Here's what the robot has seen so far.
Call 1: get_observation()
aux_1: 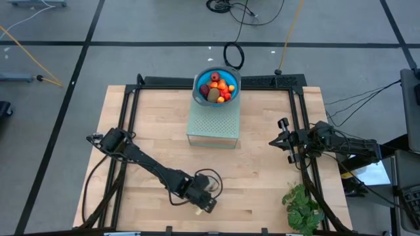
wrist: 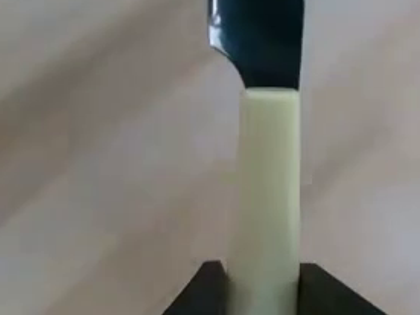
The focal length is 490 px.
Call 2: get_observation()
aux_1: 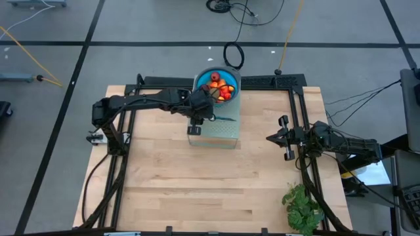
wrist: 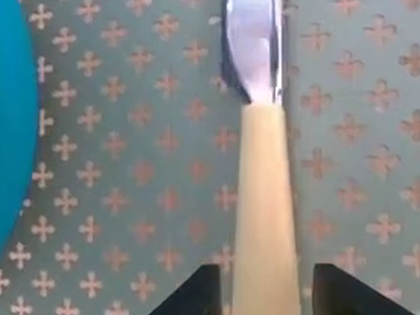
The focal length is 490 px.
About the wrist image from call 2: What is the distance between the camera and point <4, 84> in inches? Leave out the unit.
4
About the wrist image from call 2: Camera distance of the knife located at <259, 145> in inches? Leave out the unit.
5
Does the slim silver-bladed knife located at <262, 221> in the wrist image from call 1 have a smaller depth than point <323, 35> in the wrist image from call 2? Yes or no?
yes
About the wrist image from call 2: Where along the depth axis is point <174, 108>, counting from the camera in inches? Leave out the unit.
5
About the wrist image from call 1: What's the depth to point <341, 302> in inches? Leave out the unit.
3
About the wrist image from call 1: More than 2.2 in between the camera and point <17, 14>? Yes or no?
yes
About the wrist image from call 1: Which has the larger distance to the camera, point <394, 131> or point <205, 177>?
point <394, 131>
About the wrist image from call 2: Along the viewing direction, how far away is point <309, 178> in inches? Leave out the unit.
5
